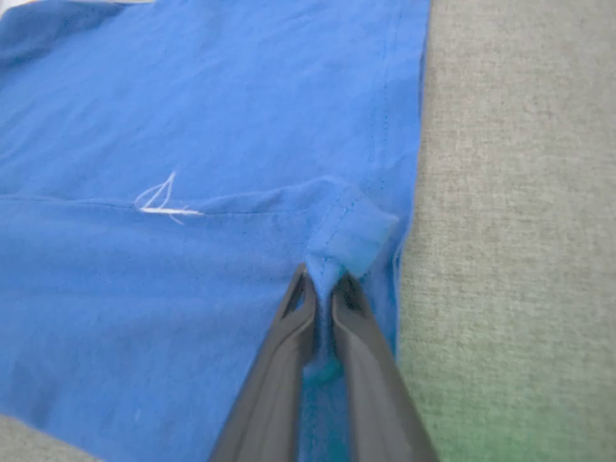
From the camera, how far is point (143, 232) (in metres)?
0.126

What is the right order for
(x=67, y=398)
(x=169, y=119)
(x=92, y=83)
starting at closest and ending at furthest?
(x=67, y=398) → (x=169, y=119) → (x=92, y=83)

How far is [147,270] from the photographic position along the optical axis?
0.119 meters

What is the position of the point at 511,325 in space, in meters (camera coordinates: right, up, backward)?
(0.060, -0.028, -0.089)

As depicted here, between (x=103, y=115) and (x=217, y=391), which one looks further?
(x=103, y=115)

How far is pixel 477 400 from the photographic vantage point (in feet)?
0.276

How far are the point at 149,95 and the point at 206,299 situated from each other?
0.387 feet

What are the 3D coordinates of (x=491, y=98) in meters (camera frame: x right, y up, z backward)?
(0.076, 0.055, -0.125)

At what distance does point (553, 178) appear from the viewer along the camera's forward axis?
4.12 inches

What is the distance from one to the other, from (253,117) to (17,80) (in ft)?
0.601

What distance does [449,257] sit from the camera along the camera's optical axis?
101mm

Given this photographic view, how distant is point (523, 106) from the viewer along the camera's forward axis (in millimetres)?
120

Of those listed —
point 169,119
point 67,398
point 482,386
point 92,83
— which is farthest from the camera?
point 92,83

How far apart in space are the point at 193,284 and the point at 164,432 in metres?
0.045

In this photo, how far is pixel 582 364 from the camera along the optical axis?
0.267 feet

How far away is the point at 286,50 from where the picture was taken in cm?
16.1

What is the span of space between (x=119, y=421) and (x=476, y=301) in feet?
0.388

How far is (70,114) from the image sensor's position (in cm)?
17.2

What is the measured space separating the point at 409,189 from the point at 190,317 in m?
0.088

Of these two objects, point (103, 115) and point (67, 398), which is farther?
point (103, 115)

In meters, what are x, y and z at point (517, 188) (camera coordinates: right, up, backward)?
(0.073, 0.015, -0.106)

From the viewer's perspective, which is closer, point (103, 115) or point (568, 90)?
point (568, 90)

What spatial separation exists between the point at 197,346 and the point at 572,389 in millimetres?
110
